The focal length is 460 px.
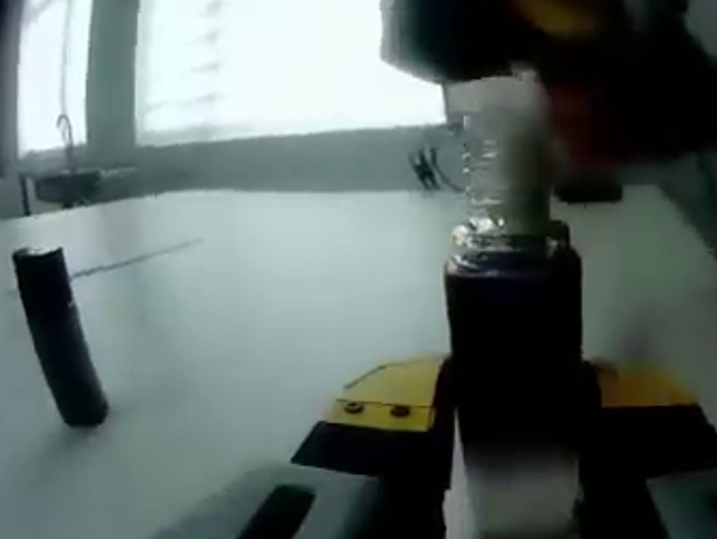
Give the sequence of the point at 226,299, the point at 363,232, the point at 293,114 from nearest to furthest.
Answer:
the point at 226,299 < the point at 363,232 < the point at 293,114

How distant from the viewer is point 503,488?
108 mm

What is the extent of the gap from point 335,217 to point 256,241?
0.174m

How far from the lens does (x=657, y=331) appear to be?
21.9 centimetres

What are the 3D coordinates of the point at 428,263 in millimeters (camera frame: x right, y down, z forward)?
(66, -6, 431)

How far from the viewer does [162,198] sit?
3.624ft

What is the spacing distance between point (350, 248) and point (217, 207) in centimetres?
48.4

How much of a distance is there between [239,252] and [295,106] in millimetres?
1130

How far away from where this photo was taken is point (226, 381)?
241 mm

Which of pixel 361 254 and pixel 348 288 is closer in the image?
pixel 348 288

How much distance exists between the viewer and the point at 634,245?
386mm

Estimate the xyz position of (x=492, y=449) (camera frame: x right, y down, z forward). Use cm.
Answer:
(3.0, 4.7, 10.5)

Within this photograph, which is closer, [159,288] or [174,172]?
[159,288]

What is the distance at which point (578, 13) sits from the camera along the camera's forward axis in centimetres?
9.4

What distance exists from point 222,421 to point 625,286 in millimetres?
280

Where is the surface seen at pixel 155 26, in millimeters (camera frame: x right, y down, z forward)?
(-1076, -1057, 1842)

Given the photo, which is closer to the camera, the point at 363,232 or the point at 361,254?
the point at 361,254

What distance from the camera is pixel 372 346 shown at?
0.886 feet

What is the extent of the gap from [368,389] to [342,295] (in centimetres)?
25.4

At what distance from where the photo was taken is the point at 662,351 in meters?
0.198

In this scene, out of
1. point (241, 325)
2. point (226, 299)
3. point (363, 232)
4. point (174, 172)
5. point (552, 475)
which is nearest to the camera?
point (552, 475)

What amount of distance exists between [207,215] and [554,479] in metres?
0.797

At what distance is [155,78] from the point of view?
1.890 metres
